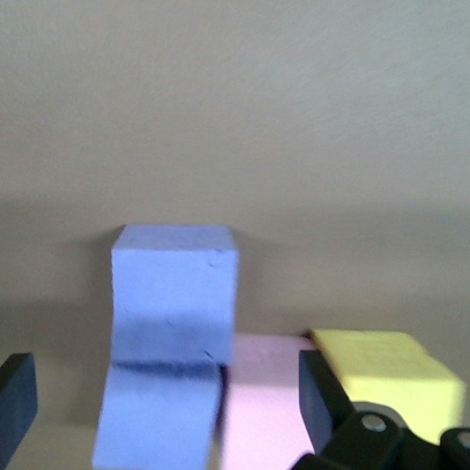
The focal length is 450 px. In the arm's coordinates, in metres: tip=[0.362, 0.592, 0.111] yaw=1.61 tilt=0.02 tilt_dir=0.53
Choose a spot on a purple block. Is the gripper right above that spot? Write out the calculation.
Purple block: pixel (172, 307)
Going straight down, the gripper lands at: (173, 300)
Error right in the picture ≈ -0.001 m
Error up in the picture ≈ -0.004 m
Picture right, in the arm's axes = (cos(yaw), sin(yaw)) = (cos(1.61), sin(1.61)) = (-0.039, 0.999)
Picture up, in the arm's axes = (-sin(yaw), cos(yaw)) = (-0.999, -0.039)
Move = error right × picture right + error up × picture up = -0.001 × (-0.039, 0.999) + (-0.004) × (-0.999, -0.039) = (0.004, -0.001) m
New position = tip + move = (0.362, 0.592) + (0.004, -0.001) = (0.366, 0.591) m
Length of the move = √(0.004² + (-0.001)²) = 0.004 m
Lined up (within 0.02 m)? 0.004 < 0.02, so yes
